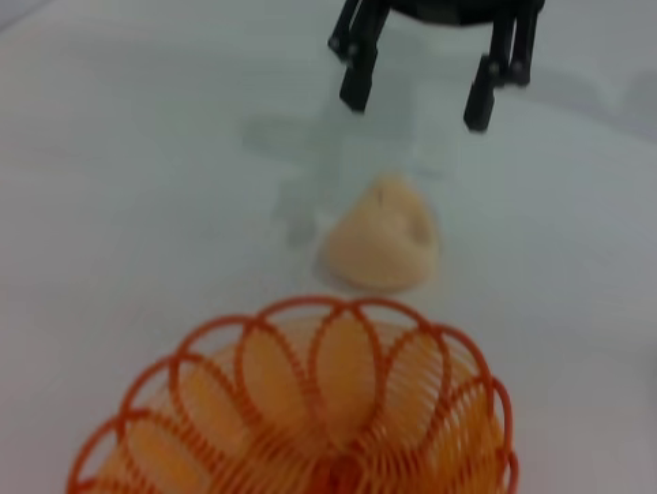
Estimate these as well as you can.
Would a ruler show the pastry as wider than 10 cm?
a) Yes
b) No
b
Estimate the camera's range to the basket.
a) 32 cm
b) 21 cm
a
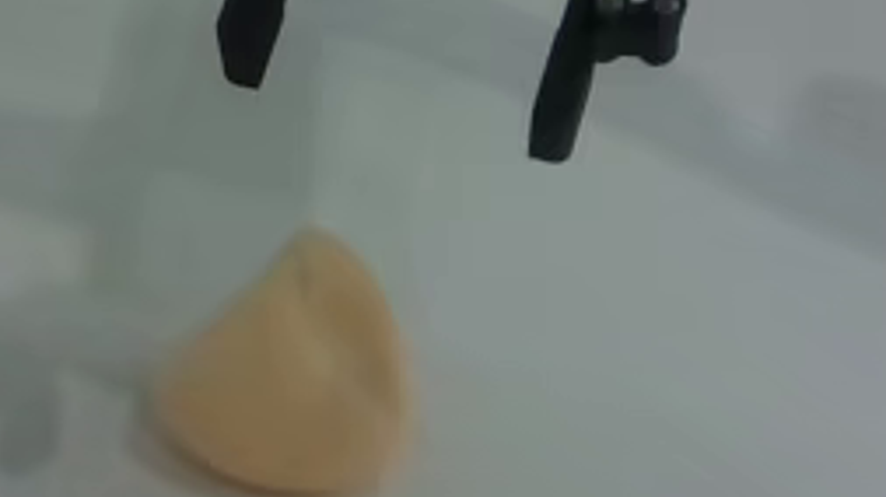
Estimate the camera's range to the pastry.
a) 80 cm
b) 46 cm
b
